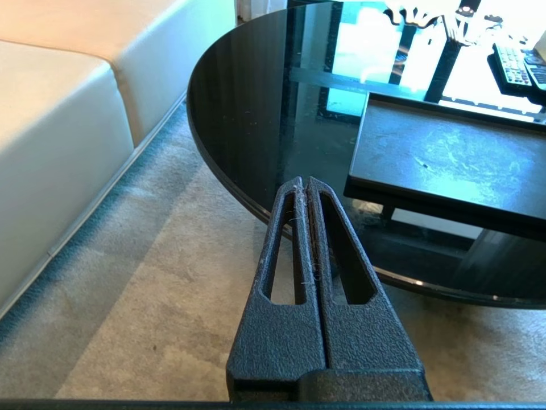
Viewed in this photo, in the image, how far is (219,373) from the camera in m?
0.764

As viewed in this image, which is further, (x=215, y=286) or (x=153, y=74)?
(x=153, y=74)

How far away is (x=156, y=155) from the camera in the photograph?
123.9 cm

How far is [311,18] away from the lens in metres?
0.949

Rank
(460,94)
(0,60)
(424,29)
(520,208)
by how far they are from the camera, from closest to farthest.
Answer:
(520,208) < (460,94) < (0,60) < (424,29)

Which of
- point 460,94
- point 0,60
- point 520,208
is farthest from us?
point 0,60

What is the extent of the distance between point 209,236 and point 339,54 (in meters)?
0.564

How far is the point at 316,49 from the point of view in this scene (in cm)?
83.4

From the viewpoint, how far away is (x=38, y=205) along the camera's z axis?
2.384 ft

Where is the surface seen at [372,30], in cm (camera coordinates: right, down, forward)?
(24.5, -43.2, 92.8)

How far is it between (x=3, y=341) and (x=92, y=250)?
10.79 inches

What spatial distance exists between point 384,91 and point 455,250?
15.06 inches

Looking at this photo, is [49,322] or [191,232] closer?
[49,322]

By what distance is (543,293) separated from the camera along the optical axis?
1.405 ft

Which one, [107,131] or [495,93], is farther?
[107,131]

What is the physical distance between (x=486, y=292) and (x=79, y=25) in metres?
1.070

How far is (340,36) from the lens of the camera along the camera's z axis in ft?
2.924

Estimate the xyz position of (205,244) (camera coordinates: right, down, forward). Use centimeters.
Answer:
(-18.4, 10.8, 100.0)

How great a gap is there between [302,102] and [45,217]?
564 millimetres

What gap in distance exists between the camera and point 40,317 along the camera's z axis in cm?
84.3

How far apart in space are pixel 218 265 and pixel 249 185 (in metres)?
0.472

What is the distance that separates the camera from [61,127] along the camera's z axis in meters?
0.742

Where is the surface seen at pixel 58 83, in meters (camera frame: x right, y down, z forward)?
(-0.443, -0.249, 0.762)
